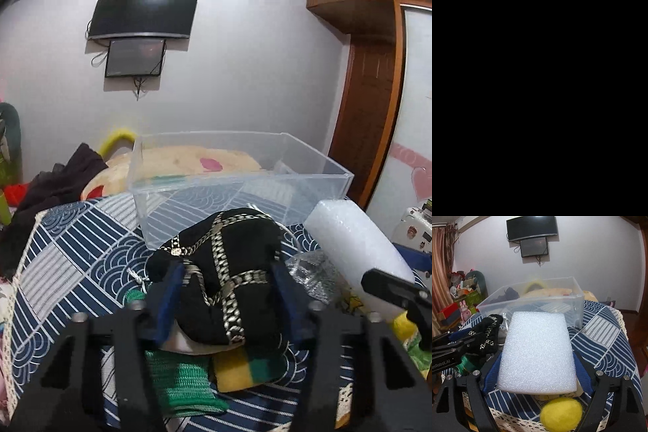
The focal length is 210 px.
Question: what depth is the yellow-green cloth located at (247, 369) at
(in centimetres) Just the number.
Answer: 9.1

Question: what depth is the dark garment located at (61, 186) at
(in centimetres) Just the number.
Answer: 59.4

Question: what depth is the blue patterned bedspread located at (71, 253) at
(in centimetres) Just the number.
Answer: 17.9

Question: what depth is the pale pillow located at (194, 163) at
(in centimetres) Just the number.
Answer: 31.1

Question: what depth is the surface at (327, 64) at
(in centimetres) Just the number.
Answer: 145.6

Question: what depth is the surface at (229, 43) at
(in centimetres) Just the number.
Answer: 115.5

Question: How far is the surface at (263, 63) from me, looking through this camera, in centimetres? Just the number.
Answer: 132.3

